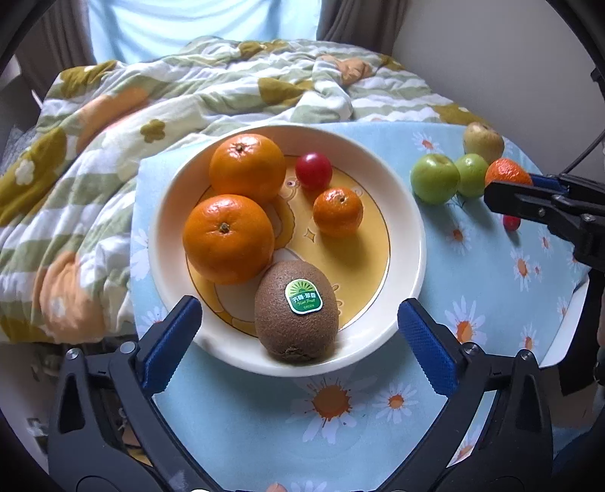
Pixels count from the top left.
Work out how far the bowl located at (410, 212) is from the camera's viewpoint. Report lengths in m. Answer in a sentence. I'd say 0.170 meters.
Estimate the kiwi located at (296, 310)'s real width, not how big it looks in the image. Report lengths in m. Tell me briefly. Somewhere near 0.046 meters.
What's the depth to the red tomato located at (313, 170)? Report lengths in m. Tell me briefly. Maybe 0.182 meters.
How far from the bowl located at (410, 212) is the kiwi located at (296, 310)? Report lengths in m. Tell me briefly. Approximately 0.119 meters.
